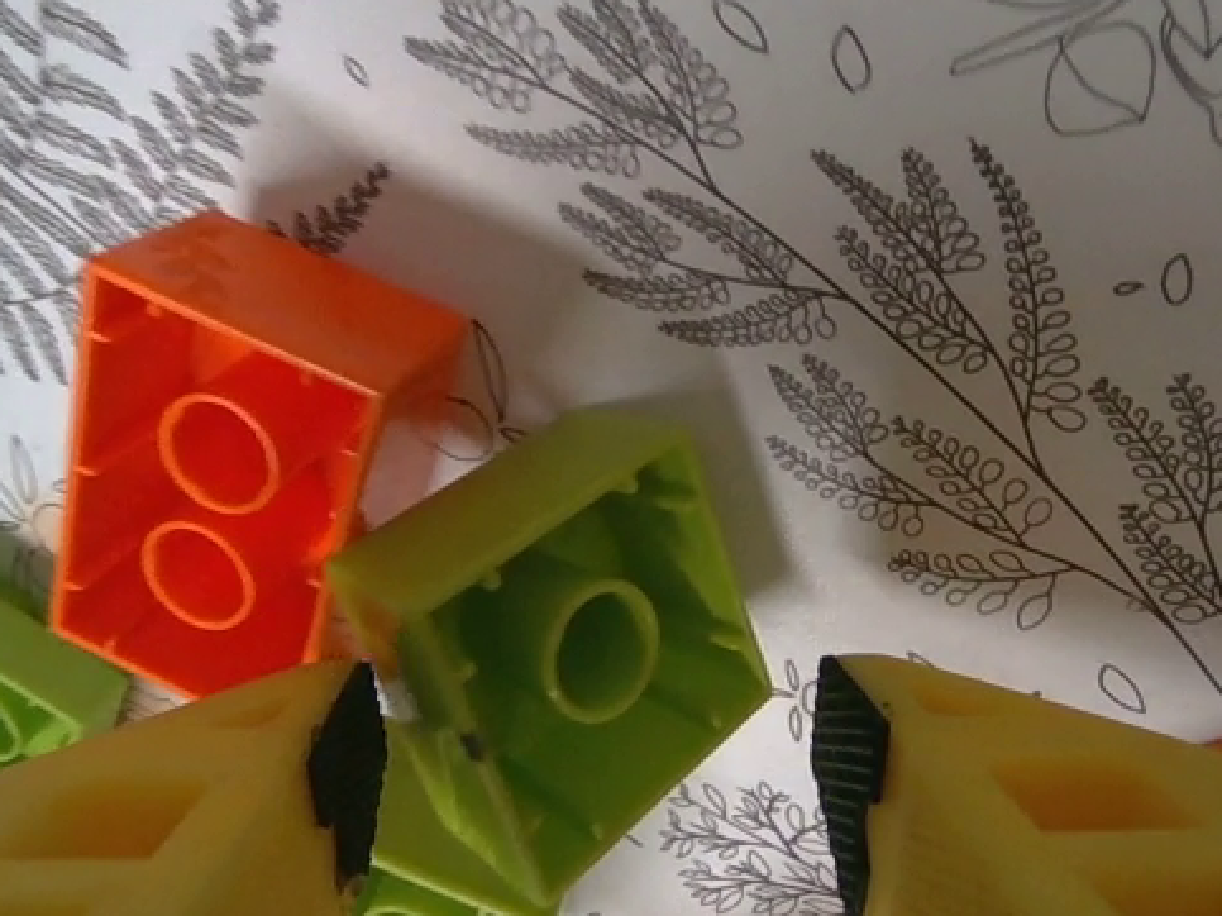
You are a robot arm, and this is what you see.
Question: Compared with the lime green lego at (555, 646), does the orange lego at (241, 454) have more room between it and the photo's top edge?
Answer: no

Question: Working up from the photo's lower edge, would the lime green lego at (555, 646) be met later than the orange lego at (241, 454)?
Answer: no

Question: Starting at the orange lego at (241, 454) in the picture, which horizontal direction leads toward the lime green lego at (555, 646), left or right?
Answer: right

